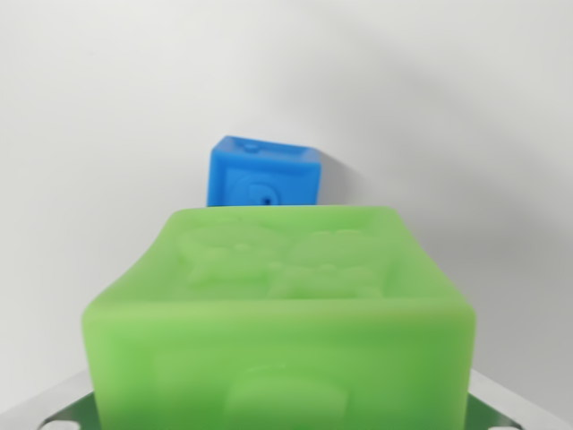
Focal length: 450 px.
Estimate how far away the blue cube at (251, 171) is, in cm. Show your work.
Real size ≈ 5.4 cm
Edge pixels: (209, 171), (320, 171)
Size in the image = 320 - 209 = 111 px
Depth = focal length * real size / size in the image = 450 * 5.4 / 111 = 21.9 cm
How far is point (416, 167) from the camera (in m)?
0.27
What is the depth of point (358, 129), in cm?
26.3
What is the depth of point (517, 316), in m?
0.29
